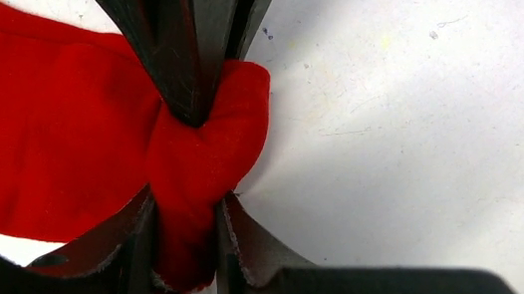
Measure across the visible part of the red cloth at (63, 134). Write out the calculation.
Actual size ~ 8.9 cm
Opposite edges: (38, 239), (89, 31)
Size in pixels = sqrt((89 - 38)**2 + (239 - 31)**2) = 214 px
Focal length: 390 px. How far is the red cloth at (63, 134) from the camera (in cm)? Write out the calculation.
Distance from the camera = focal length * actual size / size in pixels = 390 * 8.9 / 214 = 16.2 cm
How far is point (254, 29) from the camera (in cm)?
13.1
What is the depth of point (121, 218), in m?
0.10
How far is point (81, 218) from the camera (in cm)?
15.5
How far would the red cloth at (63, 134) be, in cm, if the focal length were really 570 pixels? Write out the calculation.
Distance from the camera = focal length * actual size / size in pixels = 570 * 8.9 / 214 = 23.7 cm
